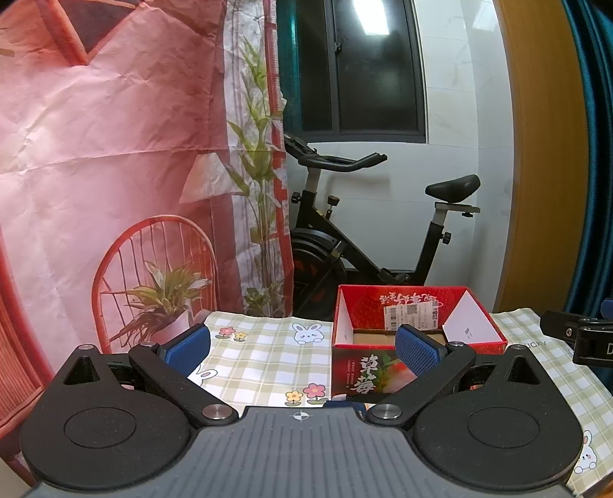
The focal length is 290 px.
the surface at (220, 342) observed depth: 25.5 in
the surface at (500, 102) observed depth: 33.3 in
the surface at (397, 371) observed depth: 16.7 in
the surface at (307, 258) observed depth: 53.9 in
the surface at (244, 295) observed depth: 38.1 in
the surface at (389, 444) observed depth: 1.9 in
the surface at (480, 235) depth: 48.9 in
Euclidean distance the surface at (397, 371) to the surface at (220, 342): 16.6 in
